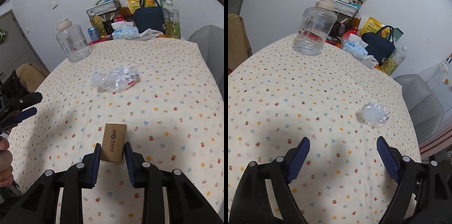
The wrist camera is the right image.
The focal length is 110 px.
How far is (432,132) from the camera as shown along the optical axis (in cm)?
45.3

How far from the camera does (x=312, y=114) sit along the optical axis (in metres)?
0.207

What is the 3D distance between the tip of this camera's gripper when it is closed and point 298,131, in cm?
8.8

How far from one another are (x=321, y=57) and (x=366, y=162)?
366mm

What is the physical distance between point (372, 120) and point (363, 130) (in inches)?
1.25

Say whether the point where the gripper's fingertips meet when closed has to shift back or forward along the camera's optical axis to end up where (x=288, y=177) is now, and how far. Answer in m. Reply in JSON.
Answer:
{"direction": "back", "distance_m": 0.071}

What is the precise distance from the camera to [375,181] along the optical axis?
177 mm

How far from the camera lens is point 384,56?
1.885 feet

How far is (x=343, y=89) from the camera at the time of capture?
29.8 centimetres

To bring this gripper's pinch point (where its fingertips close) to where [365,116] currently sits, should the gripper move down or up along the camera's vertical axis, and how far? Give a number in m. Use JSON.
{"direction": "up", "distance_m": 0.022}

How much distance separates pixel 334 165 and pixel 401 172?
0.129m

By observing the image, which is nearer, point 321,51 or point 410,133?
point 410,133

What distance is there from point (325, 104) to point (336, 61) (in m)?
0.242

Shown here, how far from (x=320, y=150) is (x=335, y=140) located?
1.47 inches

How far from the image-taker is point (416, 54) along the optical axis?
2.571 feet

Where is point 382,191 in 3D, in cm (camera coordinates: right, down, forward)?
(8.8, 16.9, 16.6)

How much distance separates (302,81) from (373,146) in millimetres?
235

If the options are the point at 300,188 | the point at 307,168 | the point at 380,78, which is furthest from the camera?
the point at 380,78

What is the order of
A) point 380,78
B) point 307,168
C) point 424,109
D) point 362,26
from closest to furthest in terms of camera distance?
point 307,168
point 380,78
point 424,109
point 362,26

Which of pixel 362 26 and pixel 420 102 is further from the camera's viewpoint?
pixel 362 26

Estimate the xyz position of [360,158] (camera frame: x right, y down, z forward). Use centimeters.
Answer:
(4.2, 9.5, 19.6)

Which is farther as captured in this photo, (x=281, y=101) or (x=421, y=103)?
(x=421, y=103)

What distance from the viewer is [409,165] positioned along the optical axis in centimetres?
6.1

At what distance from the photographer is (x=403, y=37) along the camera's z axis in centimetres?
68.3

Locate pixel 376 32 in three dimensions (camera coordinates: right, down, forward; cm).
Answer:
(24.1, -53.3, 53.1)

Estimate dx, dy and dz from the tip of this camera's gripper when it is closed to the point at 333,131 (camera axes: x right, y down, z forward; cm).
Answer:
(-1.6, 0.5, 7.6)

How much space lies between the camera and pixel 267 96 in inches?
7.09
